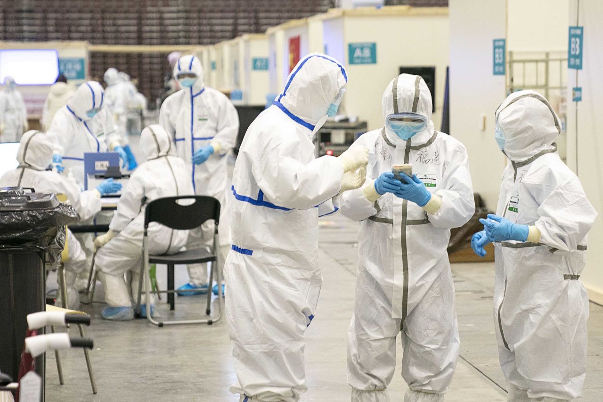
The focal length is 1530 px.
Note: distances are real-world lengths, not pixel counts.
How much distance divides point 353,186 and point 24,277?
1322 millimetres

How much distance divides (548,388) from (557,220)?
2.10 feet

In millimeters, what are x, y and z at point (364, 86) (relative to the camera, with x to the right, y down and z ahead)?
(883, -1589, 21344)

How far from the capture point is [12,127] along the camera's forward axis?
88.7 feet

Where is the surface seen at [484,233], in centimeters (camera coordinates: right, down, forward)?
(69, 13, 582)

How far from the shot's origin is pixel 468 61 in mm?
13883

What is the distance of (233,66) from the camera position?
129 feet

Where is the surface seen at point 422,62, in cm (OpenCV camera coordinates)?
(170, -194, 2148)

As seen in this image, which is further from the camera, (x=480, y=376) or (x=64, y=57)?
(x=64, y=57)

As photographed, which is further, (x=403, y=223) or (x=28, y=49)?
(x=28, y=49)

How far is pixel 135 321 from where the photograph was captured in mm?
9695

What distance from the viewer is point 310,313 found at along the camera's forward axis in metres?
5.31

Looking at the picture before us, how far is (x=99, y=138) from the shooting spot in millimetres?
12492

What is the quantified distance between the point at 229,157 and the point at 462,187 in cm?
2353

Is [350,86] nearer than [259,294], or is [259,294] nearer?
[259,294]

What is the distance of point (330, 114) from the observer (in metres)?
5.47

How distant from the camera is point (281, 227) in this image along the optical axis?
516 centimetres

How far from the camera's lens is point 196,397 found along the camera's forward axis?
711 cm

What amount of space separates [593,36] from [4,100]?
60.7ft

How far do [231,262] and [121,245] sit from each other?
13.8 feet

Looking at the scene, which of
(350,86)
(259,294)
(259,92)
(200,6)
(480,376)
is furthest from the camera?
(200,6)

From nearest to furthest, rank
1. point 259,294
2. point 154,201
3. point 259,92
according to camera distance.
point 259,294, point 154,201, point 259,92

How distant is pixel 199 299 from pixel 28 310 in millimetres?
5099
